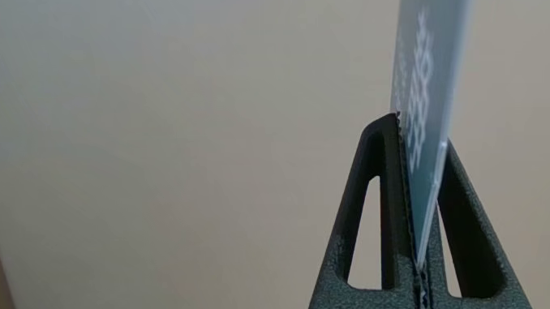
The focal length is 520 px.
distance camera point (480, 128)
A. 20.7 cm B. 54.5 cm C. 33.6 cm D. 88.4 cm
B
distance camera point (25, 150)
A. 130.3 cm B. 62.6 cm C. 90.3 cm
B
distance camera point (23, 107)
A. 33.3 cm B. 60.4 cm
B
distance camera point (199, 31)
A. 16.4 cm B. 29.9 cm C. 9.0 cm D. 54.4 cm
D
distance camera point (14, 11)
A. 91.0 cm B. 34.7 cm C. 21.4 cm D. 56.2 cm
D
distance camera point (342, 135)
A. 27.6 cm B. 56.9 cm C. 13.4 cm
B
